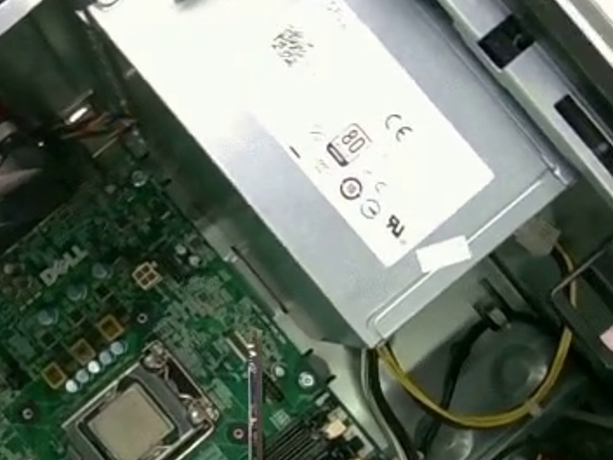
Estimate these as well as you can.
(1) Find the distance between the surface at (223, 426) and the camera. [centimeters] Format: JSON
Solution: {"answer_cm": 33.3}
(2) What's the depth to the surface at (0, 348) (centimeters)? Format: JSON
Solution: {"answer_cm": 32.5}
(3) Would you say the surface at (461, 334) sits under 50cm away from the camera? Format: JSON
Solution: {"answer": true}
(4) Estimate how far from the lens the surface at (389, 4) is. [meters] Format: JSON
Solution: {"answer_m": 0.221}
